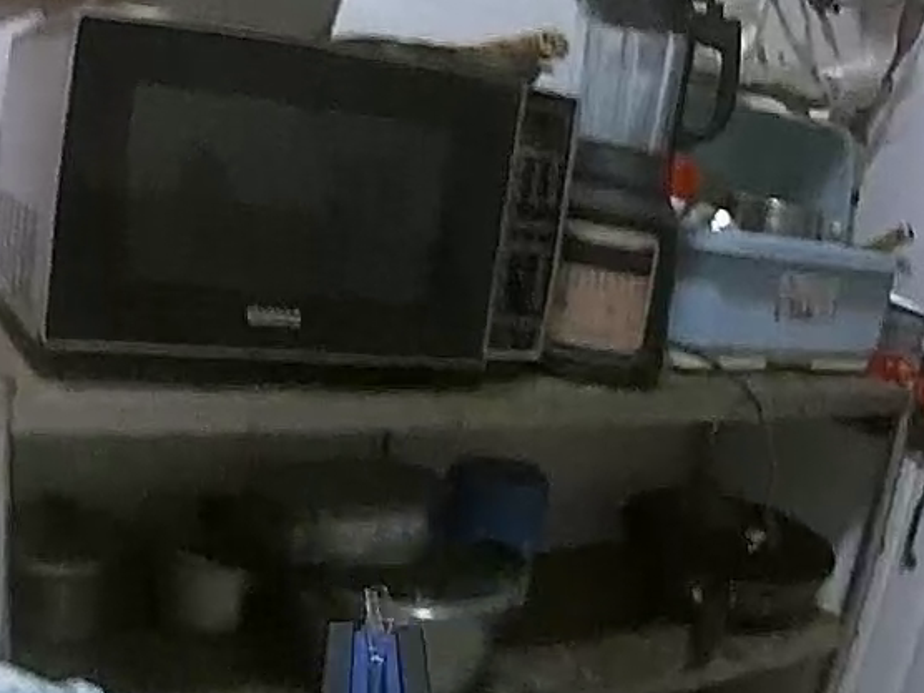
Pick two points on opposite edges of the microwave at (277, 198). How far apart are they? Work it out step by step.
Actual size ≈ 26.7 cm
Edges: (257, 369), (296, 39)
Apparent size = √((296 − 257)² + (369 − 39)²) = 332 px
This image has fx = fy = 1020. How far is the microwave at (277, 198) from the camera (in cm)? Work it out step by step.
Distance = focal length × actual size ÷ apparent size = 1020 × 26.7 ÷ 332 = 82.0 cm
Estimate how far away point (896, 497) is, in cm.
130.5
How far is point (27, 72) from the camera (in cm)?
86.4
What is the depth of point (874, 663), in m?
1.343
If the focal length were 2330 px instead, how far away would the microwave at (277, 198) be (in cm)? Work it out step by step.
Distance = focal length × actual size ÷ apparent size = 2330 × 26.7 ÷ 332 = 187.4 cm
